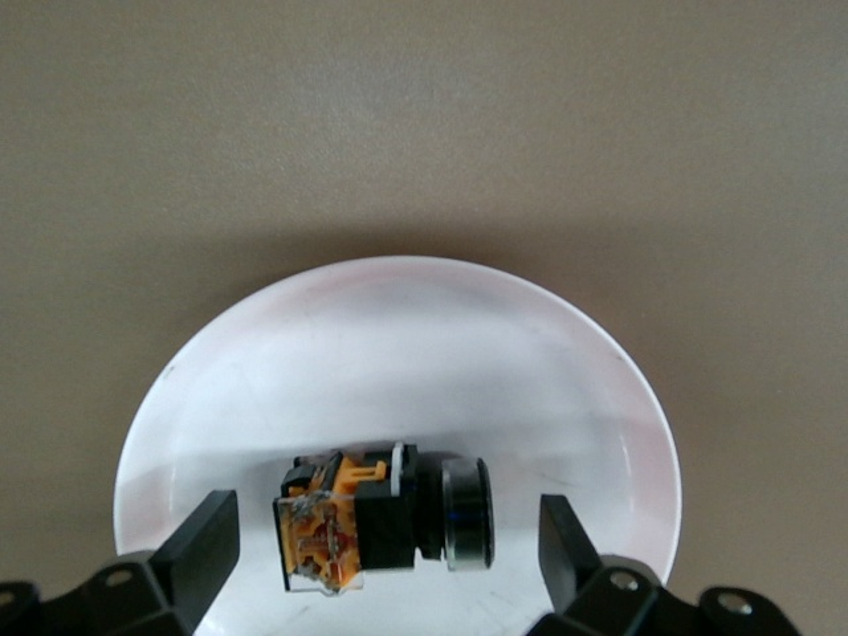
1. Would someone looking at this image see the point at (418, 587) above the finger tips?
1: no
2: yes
1: no
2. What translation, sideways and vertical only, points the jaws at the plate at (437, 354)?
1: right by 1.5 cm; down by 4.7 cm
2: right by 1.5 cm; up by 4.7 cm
2: right by 1.5 cm; up by 4.7 cm
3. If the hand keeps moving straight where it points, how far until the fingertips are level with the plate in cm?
1.6 cm
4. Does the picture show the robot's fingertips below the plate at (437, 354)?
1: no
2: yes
2: yes
